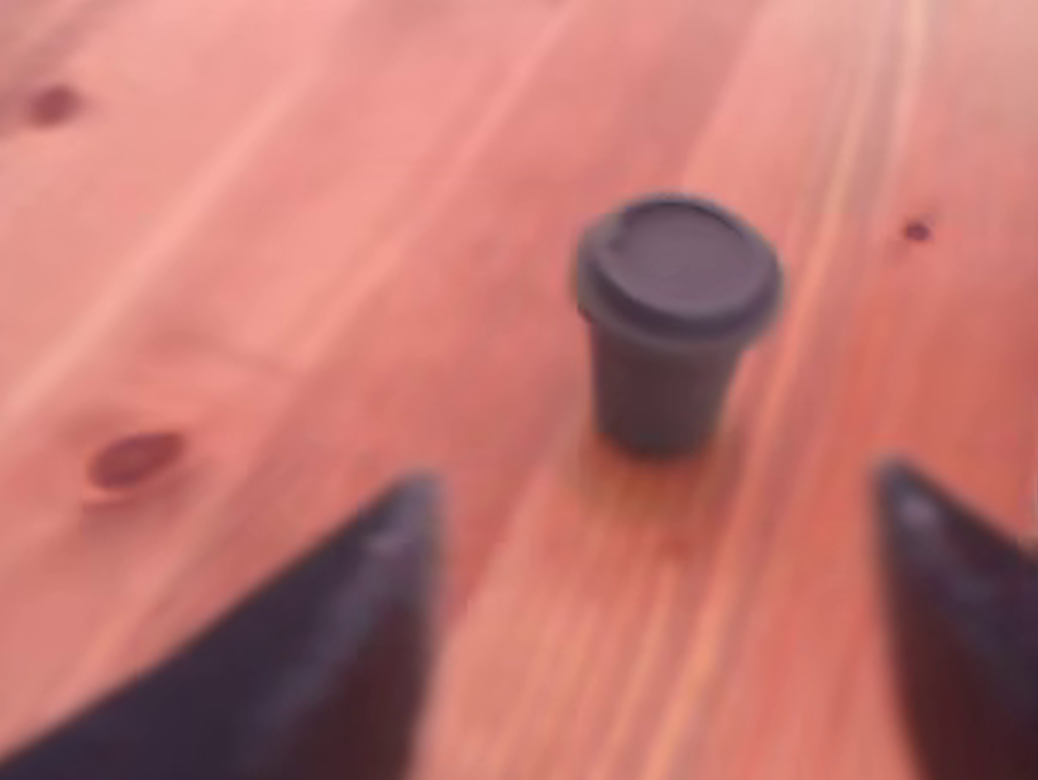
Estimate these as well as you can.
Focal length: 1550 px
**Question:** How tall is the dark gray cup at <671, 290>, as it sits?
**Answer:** It's 1.7 inches tall.

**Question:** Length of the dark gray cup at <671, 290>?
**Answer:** It's 1.7 inches long.

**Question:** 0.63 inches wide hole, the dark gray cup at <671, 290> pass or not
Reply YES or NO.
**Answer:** NO

